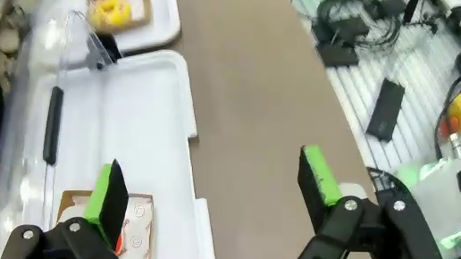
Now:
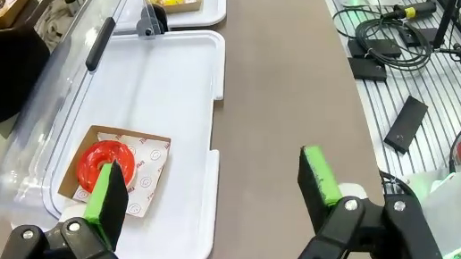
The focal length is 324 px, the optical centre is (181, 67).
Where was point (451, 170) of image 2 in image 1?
[438, 154]
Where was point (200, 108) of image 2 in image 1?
[175, 148]
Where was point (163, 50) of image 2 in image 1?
[120, 83]
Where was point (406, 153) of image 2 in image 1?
[390, 141]
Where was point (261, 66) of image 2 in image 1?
[230, 84]
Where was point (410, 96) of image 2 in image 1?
[385, 78]
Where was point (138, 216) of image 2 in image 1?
out of view
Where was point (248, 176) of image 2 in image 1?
[241, 217]
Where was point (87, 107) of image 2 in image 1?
hidden
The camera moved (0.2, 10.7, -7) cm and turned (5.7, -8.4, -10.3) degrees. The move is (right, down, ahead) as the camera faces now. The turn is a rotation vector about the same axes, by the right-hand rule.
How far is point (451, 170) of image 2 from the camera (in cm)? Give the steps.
Match in image 1: (438, 154)
Lens distortion: too large to triangulate
Depth ~ 44.5 cm
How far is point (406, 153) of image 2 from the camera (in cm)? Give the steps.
Match in image 1: (390, 141)
Lens distortion: too large to triangulate
Depth ~ 54.8 cm
